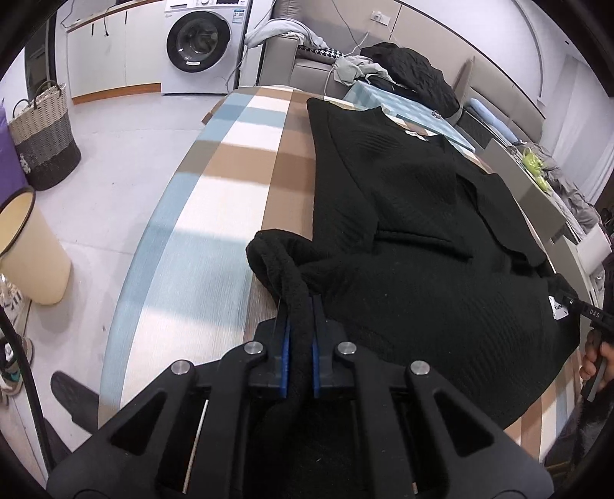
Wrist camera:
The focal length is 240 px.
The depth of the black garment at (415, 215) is 21.1 centimetres.
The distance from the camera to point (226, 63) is 136.6 centimetres.
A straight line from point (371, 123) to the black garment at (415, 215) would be 23.7 centimetres long.
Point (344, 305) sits 14.8 centimetres from the camera.
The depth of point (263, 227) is 18.3 centimetres.
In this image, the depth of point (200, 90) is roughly 152.1 centimetres.
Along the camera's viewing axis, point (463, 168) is 37.2 centimetres out.
